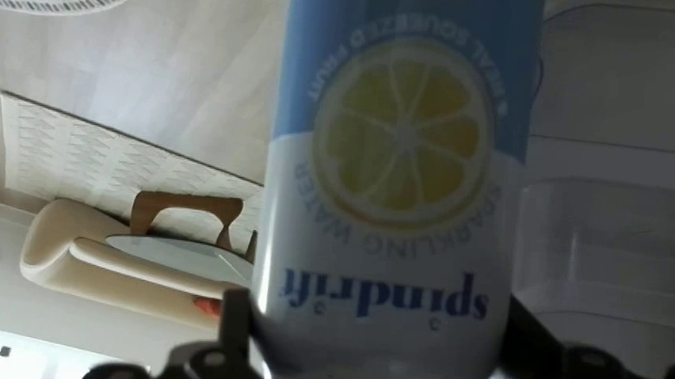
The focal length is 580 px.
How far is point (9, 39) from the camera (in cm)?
258.6
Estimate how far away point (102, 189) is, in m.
4.491
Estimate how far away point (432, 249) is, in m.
0.123
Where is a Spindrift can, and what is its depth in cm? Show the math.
Pixel: (397, 150)
Edges: (266, 175), (515, 204)
Size in pixels = sqrt((515 - 266)^2 + (204 - 175)^2) = 251 px
True size: about 5.6 cm
Distance = focal length * true size / size in pixels = 580 * 5.6 / 251 = 12.9 cm
